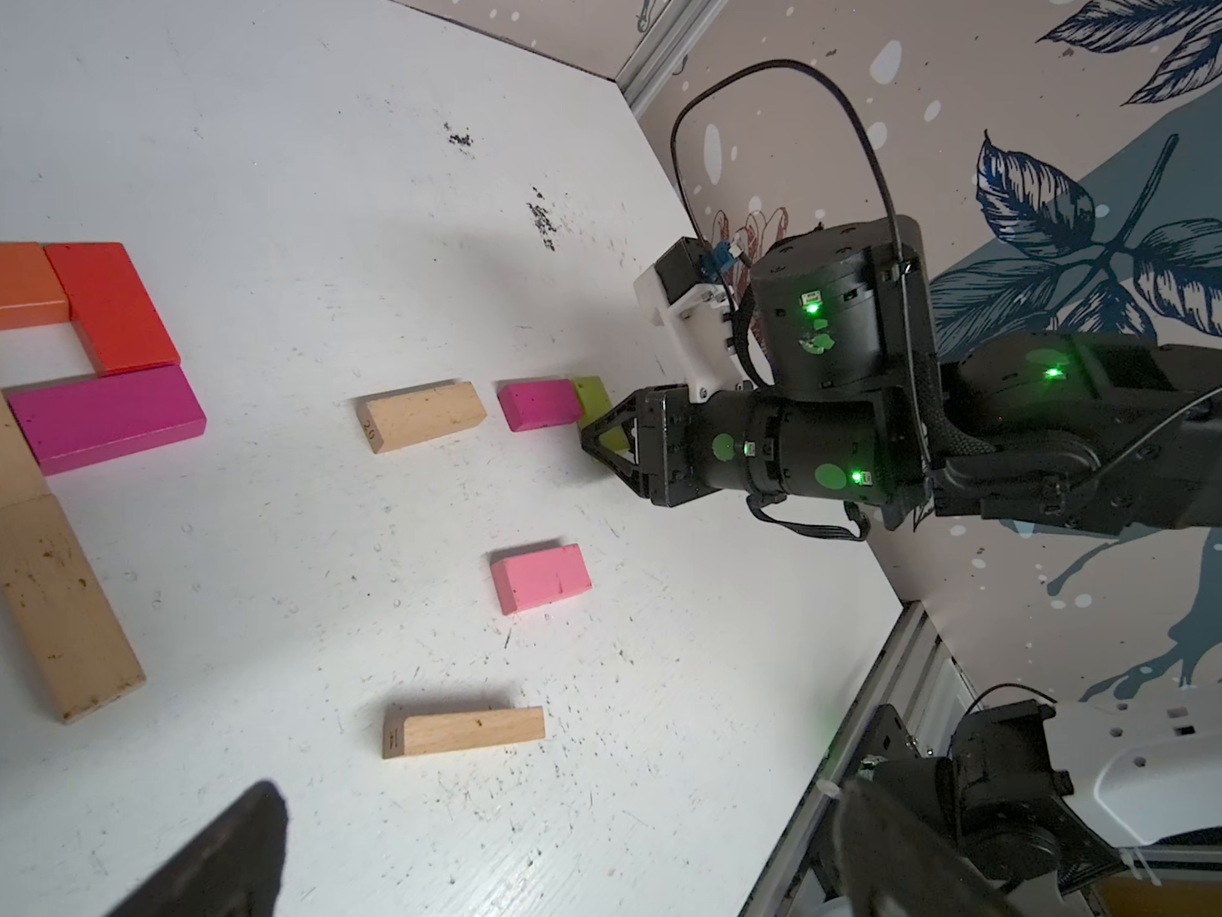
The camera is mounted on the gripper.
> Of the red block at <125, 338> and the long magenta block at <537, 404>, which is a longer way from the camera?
the long magenta block
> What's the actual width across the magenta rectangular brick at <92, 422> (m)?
0.03 m
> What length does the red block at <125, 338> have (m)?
0.06 m
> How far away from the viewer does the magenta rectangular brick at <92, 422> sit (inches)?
9 in
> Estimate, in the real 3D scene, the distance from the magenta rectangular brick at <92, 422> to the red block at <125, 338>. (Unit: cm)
4 cm
